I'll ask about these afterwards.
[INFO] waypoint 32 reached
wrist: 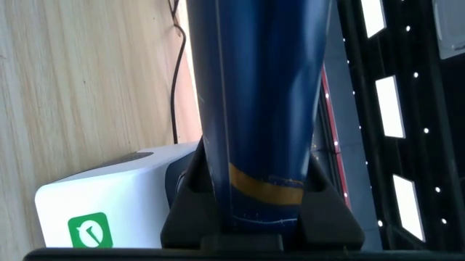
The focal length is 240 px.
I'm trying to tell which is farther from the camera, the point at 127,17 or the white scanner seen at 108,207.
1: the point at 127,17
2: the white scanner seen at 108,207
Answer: 1
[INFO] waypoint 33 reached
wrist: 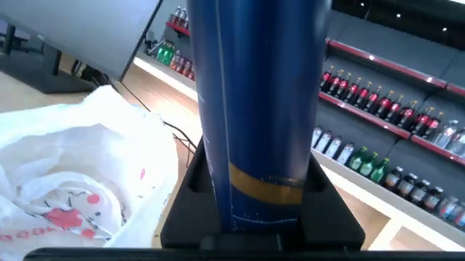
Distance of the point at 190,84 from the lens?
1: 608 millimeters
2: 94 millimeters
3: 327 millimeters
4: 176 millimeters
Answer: 1
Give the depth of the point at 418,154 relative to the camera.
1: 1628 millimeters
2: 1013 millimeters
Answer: 1
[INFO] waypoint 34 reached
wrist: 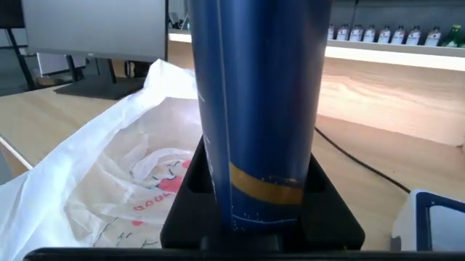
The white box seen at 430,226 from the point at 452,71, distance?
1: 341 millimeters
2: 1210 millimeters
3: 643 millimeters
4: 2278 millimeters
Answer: 1
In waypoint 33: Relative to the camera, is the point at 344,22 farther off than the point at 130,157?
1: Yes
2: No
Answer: 1
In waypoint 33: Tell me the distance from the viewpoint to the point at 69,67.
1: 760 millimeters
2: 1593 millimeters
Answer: 1
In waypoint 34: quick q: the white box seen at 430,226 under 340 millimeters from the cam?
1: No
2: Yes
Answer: 2
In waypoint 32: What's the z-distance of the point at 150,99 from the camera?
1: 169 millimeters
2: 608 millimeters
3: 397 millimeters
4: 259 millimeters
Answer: 4
